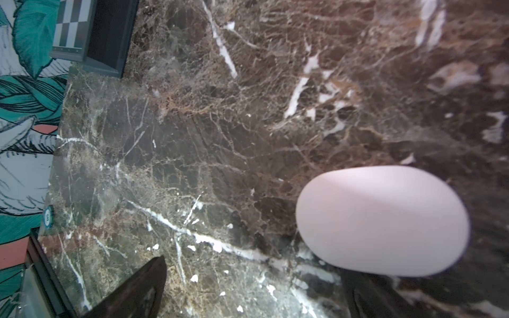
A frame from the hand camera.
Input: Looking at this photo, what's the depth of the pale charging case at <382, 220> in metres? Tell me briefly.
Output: Around 0.071 m.
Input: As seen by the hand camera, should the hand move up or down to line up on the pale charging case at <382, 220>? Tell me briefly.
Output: Up.
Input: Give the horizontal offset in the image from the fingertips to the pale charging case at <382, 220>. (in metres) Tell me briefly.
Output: 0.053 m to the right or so.
